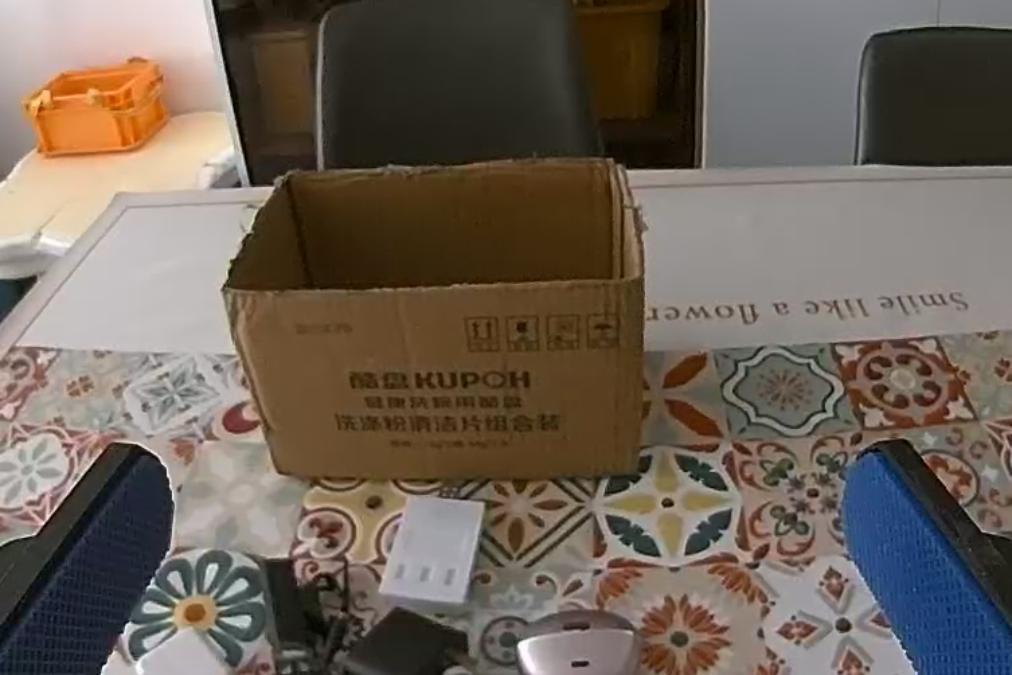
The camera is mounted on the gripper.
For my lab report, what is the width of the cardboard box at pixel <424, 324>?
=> 22.8 centimeters.
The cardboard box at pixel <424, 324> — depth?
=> 43.7 centimeters.
